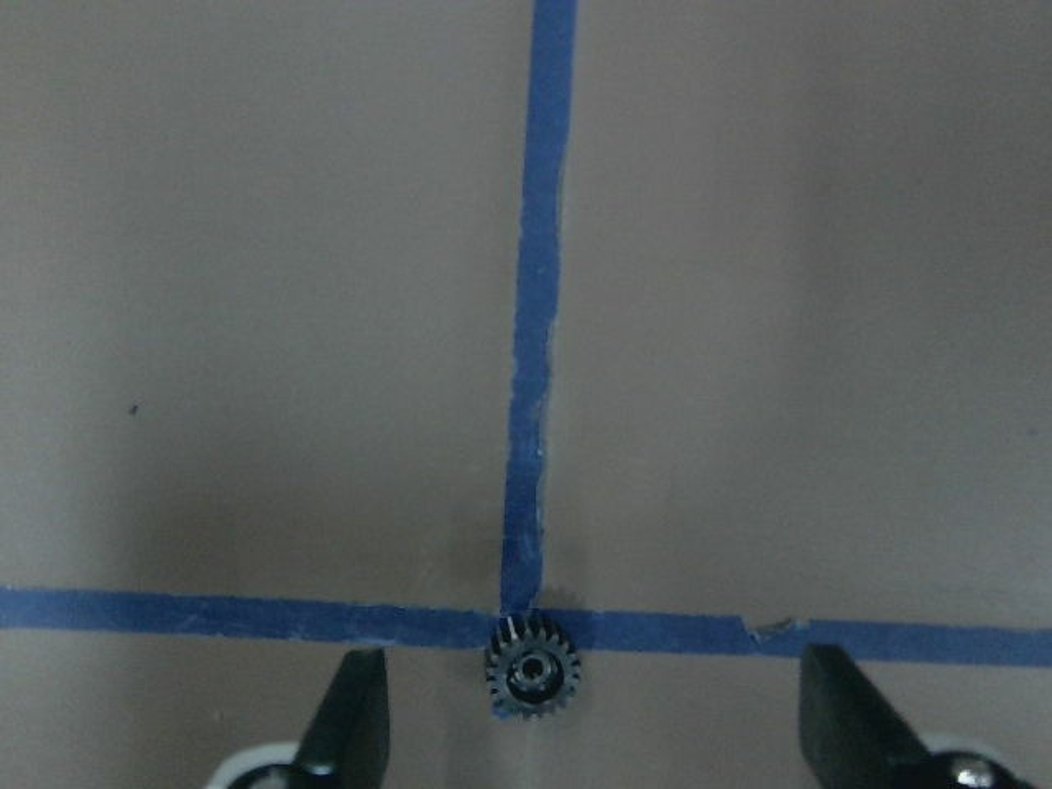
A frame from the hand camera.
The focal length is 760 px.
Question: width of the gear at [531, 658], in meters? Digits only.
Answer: 0.022

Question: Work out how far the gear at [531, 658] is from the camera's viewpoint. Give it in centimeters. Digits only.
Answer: 18.3

